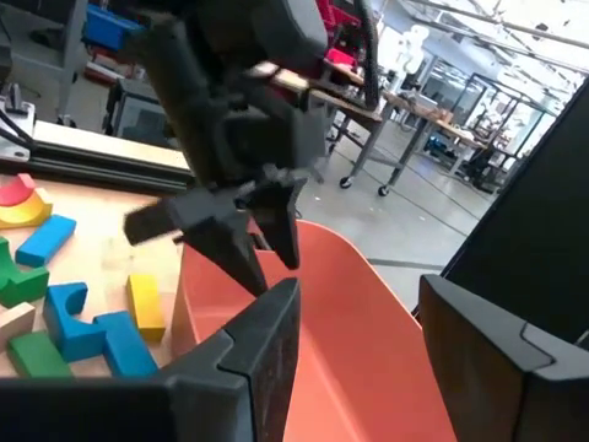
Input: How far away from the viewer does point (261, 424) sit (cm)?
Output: 7.1 centimetres
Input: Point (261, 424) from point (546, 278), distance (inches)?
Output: 51.7 inches
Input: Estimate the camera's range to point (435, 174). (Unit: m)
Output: 5.032 metres
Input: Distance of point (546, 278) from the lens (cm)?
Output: 113.6 centimetres
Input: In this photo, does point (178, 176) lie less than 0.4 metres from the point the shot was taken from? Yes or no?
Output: No
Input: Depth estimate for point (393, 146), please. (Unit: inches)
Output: 169.7 inches
